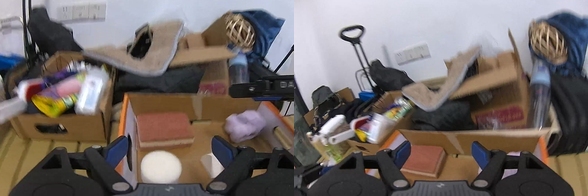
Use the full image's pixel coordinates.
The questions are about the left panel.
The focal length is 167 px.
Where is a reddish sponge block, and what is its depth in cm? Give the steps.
Pixel: (163, 129)
Edges: (136, 132), (192, 127)
Apparent size = √((192 − 136)² + (132 − 127)²) = 56 px
Actual size ≈ 10.4 cm
Depth = focal length × actual size / apparent size = 167 × 10.4 / 56 = 31.0 cm
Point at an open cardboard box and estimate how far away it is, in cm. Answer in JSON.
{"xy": [194, 101], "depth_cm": 34.2}
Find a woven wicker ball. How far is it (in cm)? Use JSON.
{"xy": [239, 31], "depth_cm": 70.9}
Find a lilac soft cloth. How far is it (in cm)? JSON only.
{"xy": [244, 125], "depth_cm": 32.1}
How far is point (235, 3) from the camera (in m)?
0.785
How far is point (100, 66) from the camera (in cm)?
43.8
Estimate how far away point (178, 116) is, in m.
0.335
